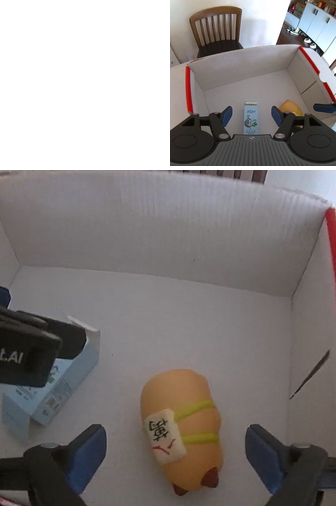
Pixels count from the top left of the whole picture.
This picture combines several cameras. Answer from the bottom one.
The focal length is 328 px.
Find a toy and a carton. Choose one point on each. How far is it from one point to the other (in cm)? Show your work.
Toy: pixel (185, 428), depth ≈ 18.5 cm
Carton: pixel (53, 393), depth ≈ 21.6 cm
Difference across the image ≈ 9.2 cm
Depth difference = 21.6 − 18.5 = 3.1 cm
Distance = √(difference across the image² + depth difference²) = √(9.2² + 3.1²) = 9.7 cm
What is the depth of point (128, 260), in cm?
28.6
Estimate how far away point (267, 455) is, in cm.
10.7
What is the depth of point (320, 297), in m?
0.201
